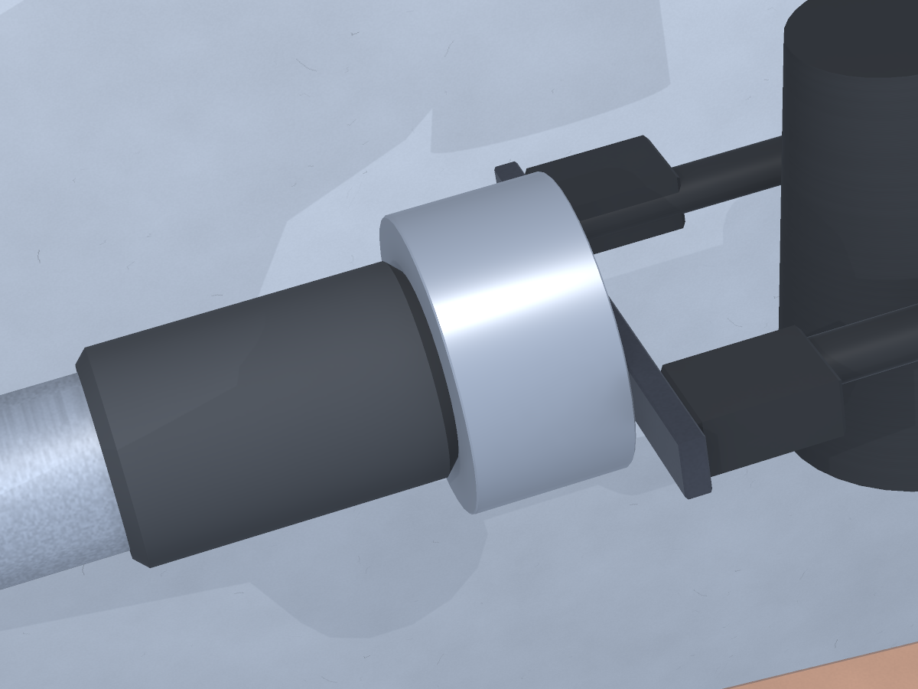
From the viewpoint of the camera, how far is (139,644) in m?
0.95

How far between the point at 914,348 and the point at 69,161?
322mm

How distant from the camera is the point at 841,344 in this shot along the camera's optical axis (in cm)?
54.9

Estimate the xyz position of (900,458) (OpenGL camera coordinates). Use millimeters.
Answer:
(101, -26, -590)

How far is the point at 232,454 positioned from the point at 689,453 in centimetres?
9.6

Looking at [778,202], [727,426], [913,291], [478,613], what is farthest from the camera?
[478,613]

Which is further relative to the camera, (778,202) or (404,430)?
(778,202)

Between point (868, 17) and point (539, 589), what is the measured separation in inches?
18.47

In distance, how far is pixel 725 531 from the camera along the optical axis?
39.89 inches

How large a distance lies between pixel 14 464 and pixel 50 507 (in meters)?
0.01

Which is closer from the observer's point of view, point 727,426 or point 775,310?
point 727,426

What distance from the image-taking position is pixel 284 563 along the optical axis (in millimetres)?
947

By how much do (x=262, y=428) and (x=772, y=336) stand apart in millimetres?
110

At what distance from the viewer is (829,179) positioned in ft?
1.85

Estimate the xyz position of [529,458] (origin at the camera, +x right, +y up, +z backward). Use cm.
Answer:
(1.5, -2.4, -55.4)

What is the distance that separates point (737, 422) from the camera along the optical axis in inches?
20.93

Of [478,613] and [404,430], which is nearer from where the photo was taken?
[404,430]

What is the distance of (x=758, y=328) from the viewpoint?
3.060ft

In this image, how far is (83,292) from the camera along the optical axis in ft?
2.70

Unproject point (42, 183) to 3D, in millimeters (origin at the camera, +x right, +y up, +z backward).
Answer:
(-127, 49, -786)

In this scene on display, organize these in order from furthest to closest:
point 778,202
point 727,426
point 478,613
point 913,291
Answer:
point 478,613, point 778,202, point 913,291, point 727,426

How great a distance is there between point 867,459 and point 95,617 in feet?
1.37

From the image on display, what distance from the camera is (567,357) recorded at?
1.789ft
